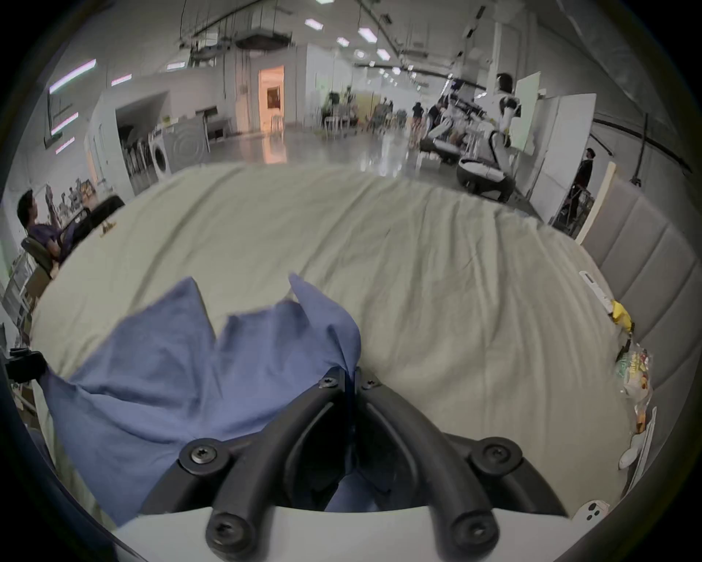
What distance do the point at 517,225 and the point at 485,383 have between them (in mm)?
515

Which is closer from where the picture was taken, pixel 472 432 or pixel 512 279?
pixel 472 432

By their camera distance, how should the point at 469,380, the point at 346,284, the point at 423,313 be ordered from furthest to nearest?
the point at 346,284, the point at 423,313, the point at 469,380

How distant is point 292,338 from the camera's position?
0.658 feet

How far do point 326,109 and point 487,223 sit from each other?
20.488ft

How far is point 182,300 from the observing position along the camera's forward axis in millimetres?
229

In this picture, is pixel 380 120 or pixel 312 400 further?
pixel 380 120

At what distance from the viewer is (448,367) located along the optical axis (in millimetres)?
200

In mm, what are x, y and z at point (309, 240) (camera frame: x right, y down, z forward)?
(-69, -67, 335)

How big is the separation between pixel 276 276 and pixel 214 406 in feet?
0.60

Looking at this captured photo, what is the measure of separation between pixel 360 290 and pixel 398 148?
14.384 feet

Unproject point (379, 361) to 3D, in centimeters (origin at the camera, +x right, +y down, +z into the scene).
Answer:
(2.9, 8.3, 20.5)

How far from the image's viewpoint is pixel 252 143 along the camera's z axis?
391.0 centimetres

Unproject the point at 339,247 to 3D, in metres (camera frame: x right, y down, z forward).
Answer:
(-0.019, -0.054, 0.327)

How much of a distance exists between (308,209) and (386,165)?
267.3 cm

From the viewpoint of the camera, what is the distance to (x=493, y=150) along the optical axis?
5.524ft

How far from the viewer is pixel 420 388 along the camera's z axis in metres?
0.18

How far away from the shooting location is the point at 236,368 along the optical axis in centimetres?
18.1

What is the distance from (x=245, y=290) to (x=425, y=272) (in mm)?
259

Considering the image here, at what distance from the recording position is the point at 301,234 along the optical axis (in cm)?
34.7

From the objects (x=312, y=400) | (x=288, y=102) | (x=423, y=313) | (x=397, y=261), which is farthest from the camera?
(x=288, y=102)

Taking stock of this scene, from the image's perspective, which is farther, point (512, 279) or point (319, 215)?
point (319, 215)

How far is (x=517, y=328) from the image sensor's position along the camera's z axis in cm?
23.2
